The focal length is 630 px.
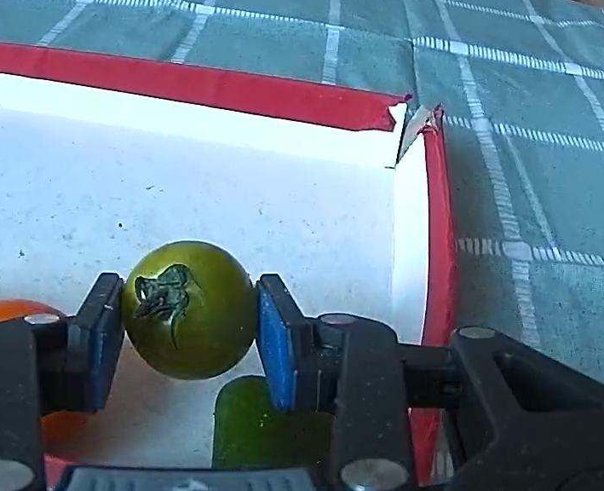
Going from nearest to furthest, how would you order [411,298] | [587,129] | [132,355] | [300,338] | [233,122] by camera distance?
[300,338] < [132,355] < [411,298] < [233,122] < [587,129]

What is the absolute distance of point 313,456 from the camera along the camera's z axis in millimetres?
153

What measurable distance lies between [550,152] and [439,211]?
14.5cm

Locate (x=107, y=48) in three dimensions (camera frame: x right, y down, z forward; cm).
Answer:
(-11.9, -12.1, 36.6)

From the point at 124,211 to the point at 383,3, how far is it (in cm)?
31.8

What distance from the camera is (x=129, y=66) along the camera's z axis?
0.28 m

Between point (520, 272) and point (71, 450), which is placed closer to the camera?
point (71, 450)

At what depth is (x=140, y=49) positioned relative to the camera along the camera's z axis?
36.8 centimetres

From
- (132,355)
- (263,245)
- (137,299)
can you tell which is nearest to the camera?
(137,299)

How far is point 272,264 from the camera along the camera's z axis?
9.50 inches

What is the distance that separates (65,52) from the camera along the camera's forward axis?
0.916 feet

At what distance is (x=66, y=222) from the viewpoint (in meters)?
0.24

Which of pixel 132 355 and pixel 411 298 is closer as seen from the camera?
pixel 132 355

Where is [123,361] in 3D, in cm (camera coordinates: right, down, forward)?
(-5.6, 3.9, 19.8)

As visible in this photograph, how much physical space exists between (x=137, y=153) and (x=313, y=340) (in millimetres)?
197

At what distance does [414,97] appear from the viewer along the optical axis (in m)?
0.36

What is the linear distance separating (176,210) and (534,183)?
17.9 cm

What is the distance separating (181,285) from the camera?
0.421 ft

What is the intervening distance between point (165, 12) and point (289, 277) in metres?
0.26

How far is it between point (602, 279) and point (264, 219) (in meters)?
0.15

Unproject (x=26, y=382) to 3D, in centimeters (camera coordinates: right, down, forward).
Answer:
(-3.4, 1.8, 7.4)

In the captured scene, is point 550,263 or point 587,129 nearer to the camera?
point 550,263

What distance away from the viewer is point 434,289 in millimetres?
206
